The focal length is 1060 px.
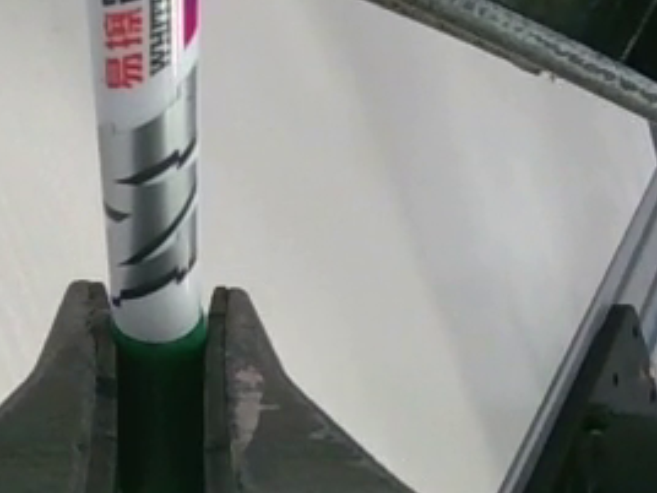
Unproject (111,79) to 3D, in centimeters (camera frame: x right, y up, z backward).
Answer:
(-1.9, 1.4, -9.0)

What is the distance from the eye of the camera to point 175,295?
0.107 m

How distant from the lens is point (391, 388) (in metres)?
0.374

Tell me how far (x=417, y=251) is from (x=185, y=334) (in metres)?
0.285

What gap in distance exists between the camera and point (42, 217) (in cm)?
24.3

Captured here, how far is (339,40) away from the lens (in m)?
0.359

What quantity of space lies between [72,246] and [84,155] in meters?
0.023

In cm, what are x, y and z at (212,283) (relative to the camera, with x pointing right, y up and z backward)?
(-3.3, -1.0, -29.4)

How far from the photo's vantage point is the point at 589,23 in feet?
0.398

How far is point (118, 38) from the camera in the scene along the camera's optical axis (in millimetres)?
88

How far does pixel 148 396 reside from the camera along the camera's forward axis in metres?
0.101

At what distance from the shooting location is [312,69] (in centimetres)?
34.4

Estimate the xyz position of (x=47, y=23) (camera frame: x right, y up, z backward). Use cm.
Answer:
(-6.8, 5.4, -24.6)

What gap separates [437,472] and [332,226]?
10.8cm

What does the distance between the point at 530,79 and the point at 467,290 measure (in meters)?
0.122

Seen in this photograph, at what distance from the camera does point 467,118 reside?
437 millimetres
